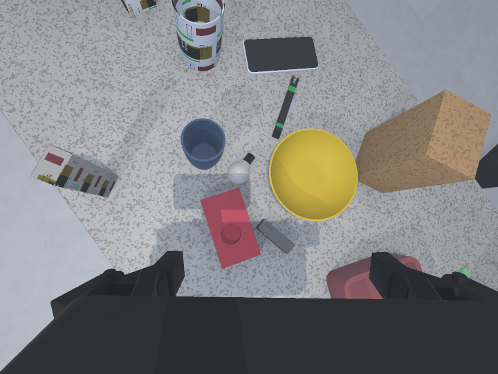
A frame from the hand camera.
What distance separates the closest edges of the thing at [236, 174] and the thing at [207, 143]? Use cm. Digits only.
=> 2.1
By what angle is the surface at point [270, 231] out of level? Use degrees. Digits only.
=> 0
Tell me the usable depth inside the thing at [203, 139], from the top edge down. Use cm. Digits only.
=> 9.4
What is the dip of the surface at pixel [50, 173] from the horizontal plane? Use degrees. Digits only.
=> 0
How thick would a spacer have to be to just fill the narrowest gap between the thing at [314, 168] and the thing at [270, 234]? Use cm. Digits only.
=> 3.8
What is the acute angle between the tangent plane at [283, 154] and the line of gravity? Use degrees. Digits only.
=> 43
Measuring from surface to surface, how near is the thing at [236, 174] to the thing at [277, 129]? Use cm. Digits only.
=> 6.0
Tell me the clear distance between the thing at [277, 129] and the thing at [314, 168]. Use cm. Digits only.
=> 2.6
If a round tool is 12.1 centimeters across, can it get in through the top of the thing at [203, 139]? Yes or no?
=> No.
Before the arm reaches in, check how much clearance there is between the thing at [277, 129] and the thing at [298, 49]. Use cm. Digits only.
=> 1.0
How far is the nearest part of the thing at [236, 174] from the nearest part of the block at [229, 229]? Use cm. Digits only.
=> 0.8
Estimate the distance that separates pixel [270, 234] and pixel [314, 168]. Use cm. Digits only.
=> 15.5
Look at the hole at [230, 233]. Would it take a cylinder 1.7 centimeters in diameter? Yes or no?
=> Yes.
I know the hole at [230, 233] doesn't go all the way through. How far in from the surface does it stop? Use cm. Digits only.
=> 0.7
